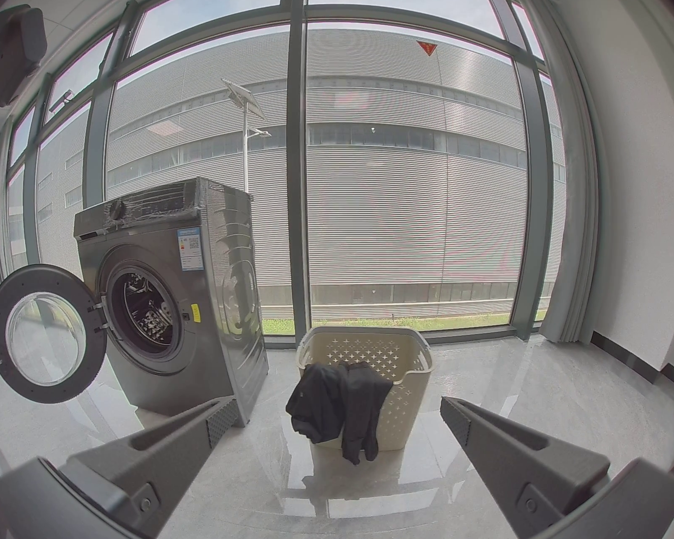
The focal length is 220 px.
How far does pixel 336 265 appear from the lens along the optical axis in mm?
1186

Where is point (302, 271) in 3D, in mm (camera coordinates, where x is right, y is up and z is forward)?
(-170, -10, 1050)

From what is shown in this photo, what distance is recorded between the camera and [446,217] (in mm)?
1150

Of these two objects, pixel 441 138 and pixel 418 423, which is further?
pixel 441 138

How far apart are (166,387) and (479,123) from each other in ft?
6.56

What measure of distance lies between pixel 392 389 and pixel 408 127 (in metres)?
1.22

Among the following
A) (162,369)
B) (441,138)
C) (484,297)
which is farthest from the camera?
(484,297)

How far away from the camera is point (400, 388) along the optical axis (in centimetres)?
49.7

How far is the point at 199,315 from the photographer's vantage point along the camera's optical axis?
535 millimetres

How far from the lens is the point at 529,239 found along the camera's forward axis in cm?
116.2

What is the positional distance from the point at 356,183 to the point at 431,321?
3.043 ft

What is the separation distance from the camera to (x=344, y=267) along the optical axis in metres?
1.19

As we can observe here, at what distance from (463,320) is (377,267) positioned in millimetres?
710

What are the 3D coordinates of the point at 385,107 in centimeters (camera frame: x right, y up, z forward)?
(25.9, 86.4, 100.9)

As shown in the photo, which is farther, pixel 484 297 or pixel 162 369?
pixel 484 297

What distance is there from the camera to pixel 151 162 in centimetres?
103.8

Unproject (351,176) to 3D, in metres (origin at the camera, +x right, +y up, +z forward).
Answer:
(0.075, 0.481, 1.090)

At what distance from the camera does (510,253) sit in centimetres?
121.1

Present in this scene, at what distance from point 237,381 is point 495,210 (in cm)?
158.3

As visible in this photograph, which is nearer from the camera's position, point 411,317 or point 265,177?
point 265,177

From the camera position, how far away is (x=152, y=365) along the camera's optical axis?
572 mm

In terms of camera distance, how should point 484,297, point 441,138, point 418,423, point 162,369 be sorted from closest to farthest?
point 162,369, point 418,423, point 441,138, point 484,297

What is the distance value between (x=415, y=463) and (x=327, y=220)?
3.644ft
